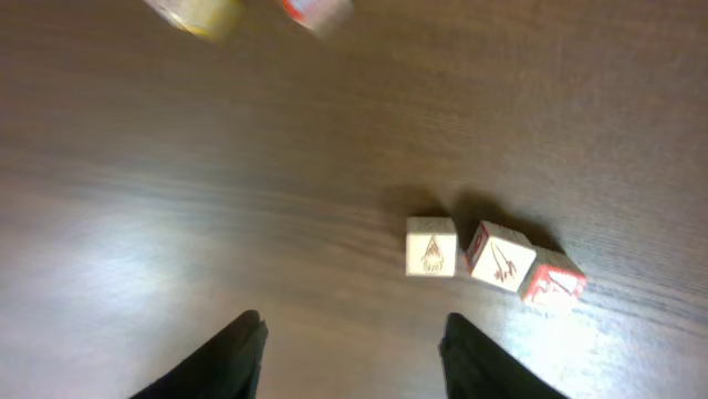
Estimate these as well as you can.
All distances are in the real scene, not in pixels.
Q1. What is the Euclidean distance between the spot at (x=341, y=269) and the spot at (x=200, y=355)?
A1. 21.5 centimetres

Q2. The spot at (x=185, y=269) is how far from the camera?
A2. 30.4 centimetres

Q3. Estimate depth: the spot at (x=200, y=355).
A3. 6.8 centimetres

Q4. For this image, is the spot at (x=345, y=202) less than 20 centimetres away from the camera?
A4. No

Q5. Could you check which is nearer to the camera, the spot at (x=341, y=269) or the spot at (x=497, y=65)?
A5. The spot at (x=497, y=65)

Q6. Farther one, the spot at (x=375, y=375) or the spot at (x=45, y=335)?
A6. The spot at (x=45, y=335)

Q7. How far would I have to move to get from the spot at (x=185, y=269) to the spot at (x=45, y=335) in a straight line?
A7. 18.6 centimetres

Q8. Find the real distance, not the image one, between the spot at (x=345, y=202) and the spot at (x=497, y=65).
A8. 13.5 centimetres

